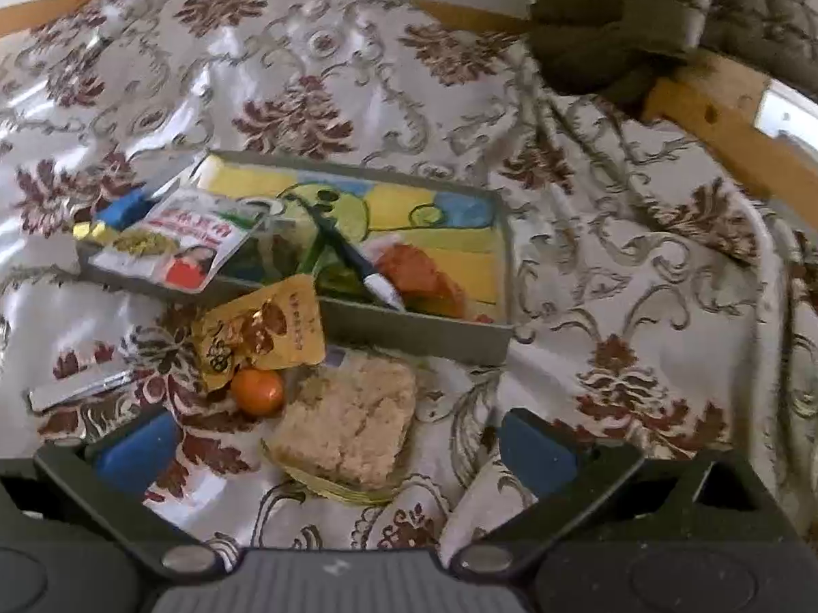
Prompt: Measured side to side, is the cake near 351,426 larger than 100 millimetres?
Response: Nope.

